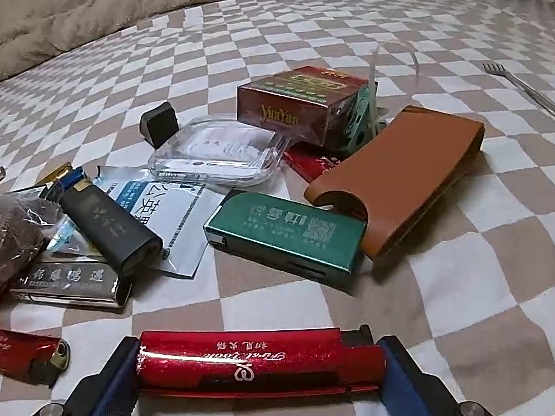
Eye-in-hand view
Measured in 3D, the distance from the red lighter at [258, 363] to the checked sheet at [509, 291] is ten centimetres.
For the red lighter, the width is two centimetres.
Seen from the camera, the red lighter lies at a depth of ten centimetres.
